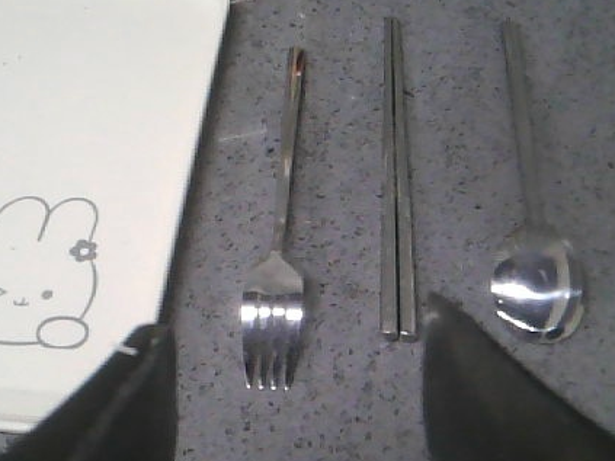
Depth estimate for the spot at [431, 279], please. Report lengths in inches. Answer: 11.8 inches
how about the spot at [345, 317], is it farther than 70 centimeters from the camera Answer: no
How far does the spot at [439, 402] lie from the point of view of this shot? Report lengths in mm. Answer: 107 millimeters
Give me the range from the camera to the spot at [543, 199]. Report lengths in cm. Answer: 32.1 centimeters
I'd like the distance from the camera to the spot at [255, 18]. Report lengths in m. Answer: 0.390 meters
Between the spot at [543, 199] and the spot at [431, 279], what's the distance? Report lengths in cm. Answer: 6.7 centimeters
